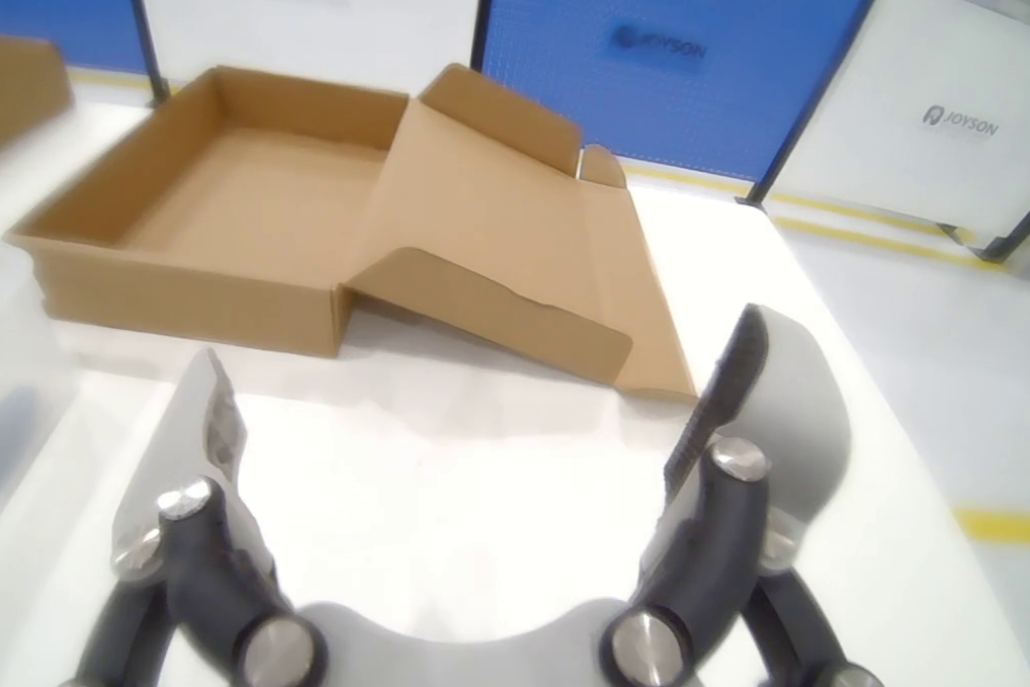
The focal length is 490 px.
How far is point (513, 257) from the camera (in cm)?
39.3
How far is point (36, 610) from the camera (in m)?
0.22
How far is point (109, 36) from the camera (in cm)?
218.3
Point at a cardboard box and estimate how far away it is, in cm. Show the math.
Pixel: (258, 201)
Edge pixels: (87, 173), (644, 241)
Span in the image = √((644 − 87)² + (241 − 173)²) = 561 px
Real span ≈ 49.1 cm
Depth = focal length × real span / span in the image = 490 × 49.1 / 561 = 42.9 cm
